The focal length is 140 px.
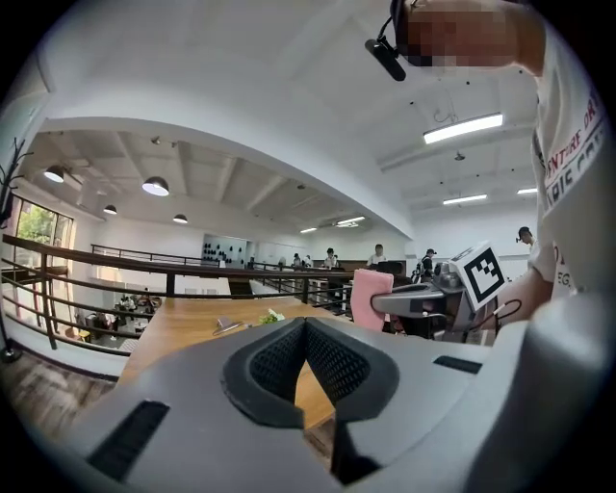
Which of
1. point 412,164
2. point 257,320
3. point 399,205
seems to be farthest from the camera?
point 399,205

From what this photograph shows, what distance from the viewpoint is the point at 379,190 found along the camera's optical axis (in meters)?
2.84

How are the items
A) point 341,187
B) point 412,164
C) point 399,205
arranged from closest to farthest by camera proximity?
1. point 341,187
2. point 412,164
3. point 399,205

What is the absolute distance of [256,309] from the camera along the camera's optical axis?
85.8 centimetres

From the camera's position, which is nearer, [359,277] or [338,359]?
[338,359]

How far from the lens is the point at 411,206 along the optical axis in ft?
13.60

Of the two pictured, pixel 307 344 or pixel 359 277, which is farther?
pixel 359 277

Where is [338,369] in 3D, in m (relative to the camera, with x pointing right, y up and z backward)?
(0.019, -0.070, -0.067)

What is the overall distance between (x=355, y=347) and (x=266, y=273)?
4.136 ft

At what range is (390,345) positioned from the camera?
5.7cm

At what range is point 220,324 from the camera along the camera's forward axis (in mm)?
532

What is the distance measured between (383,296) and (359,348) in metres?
0.16

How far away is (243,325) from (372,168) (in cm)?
344.7

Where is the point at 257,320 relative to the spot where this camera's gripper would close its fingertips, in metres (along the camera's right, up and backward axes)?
(-0.251, -0.332, -0.583)

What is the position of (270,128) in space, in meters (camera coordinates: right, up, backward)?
(-0.369, 1.317, -1.338)

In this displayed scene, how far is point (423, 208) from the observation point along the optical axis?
3957mm

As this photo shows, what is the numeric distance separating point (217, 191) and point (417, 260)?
722.5cm

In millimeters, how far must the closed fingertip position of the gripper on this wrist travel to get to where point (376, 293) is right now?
146

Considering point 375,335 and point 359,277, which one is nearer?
point 375,335

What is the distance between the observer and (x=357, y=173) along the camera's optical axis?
234.2cm

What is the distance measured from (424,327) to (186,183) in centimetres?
598.6

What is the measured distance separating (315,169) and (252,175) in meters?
3.03

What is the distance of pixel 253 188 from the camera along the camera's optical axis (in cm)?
457.3

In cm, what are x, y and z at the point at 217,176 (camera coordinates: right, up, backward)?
(-271.6, 218.7, -389.5)

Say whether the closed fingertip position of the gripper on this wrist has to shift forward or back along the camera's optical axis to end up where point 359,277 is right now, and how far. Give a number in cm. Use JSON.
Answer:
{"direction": "forward", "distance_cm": 11.8}

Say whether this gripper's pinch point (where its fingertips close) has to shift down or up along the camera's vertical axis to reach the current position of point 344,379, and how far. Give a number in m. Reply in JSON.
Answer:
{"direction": "down", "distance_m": 0.018}

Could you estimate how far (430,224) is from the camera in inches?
147.61
